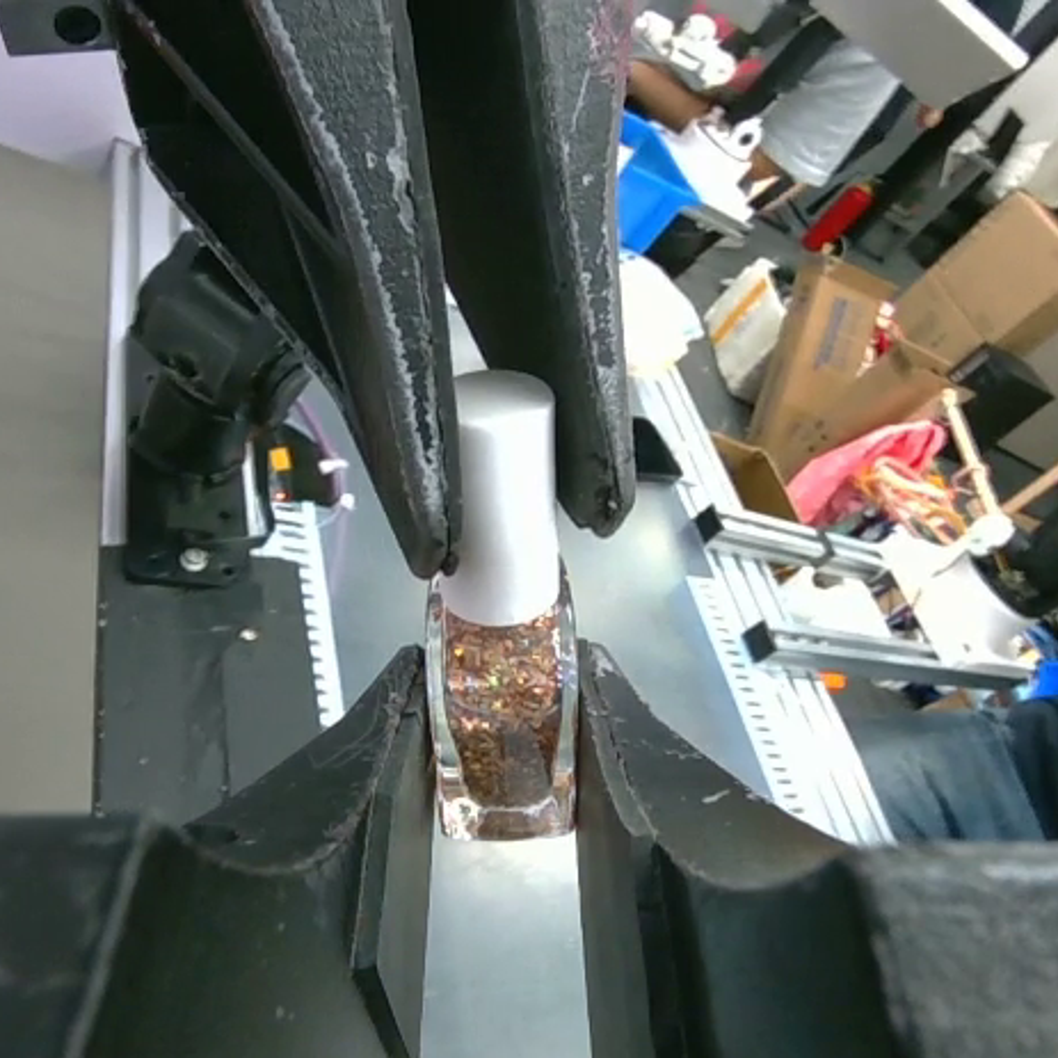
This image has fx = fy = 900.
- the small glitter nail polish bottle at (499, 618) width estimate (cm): 2
